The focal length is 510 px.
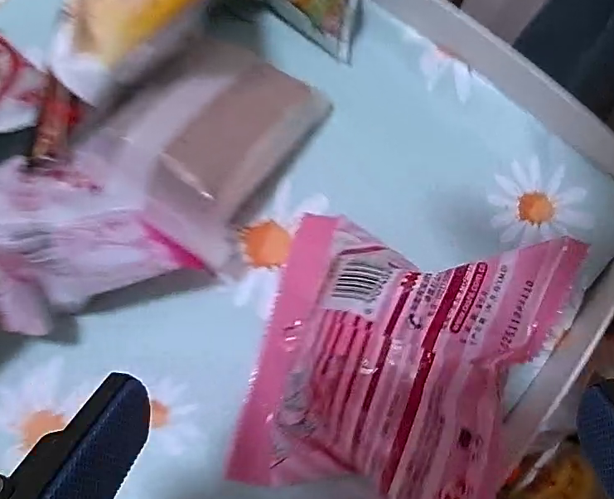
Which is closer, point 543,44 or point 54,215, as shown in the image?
point 54,215

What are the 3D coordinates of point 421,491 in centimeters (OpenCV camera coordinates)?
(3.4, 7.5, 14.2)

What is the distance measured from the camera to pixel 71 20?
0.186m

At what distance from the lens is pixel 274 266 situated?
0.734 feet

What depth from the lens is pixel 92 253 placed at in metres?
0.182

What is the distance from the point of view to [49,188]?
0.199m

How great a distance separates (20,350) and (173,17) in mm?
158

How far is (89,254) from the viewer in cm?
18.1

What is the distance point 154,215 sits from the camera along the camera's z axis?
0.202 m

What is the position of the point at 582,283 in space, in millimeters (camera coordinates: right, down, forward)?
(129, 17, 214)

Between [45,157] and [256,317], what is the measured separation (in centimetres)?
11.8

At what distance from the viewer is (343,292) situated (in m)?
0.162

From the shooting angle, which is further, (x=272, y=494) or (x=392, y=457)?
(x=272, y=494)

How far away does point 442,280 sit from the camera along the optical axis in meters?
0.150

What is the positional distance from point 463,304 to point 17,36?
1.000 feet

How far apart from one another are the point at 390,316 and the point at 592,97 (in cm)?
41.0
